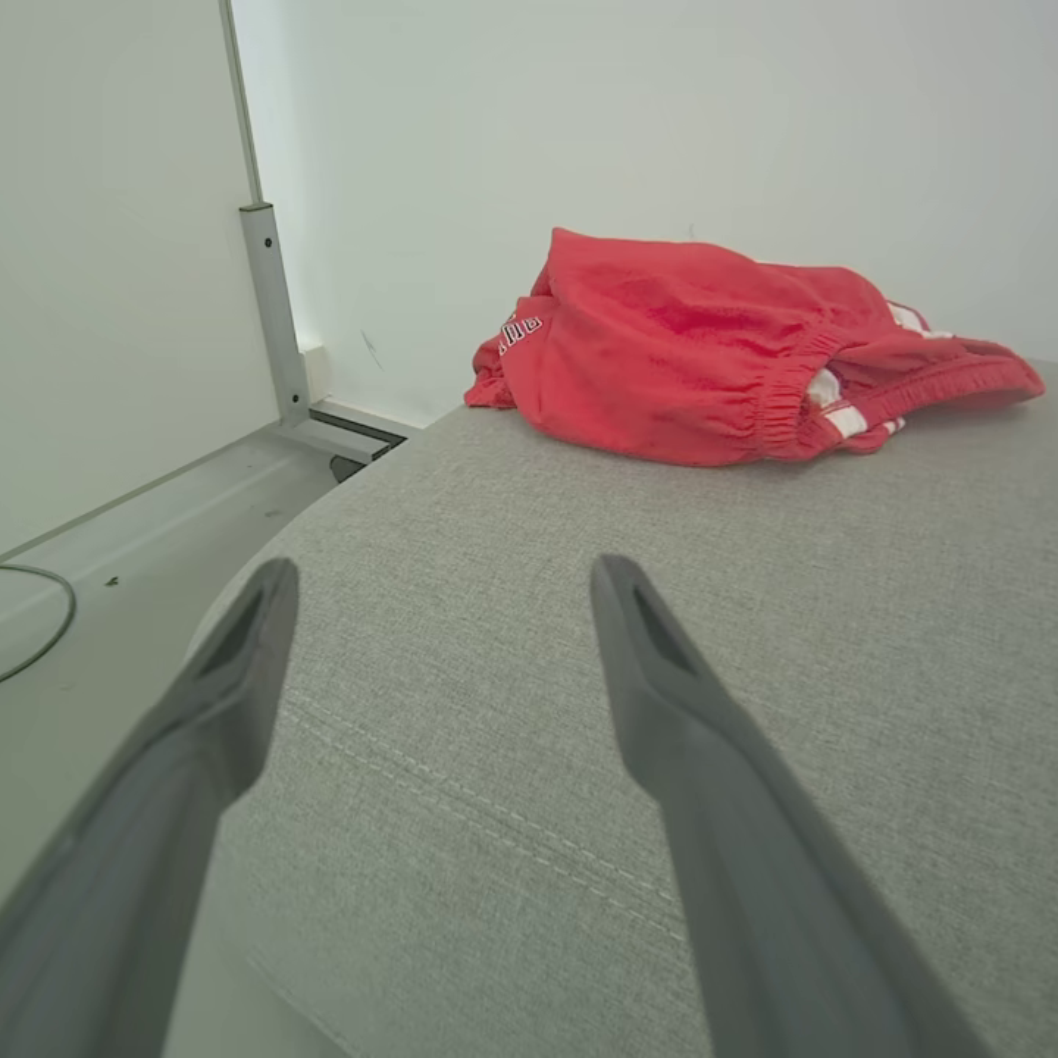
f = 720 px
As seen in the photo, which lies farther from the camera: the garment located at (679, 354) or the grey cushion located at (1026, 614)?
The garment, by depth.
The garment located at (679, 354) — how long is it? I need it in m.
It's about 0.27 metres long.
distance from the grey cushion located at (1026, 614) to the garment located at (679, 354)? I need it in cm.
Straight line: 18 centimetres.
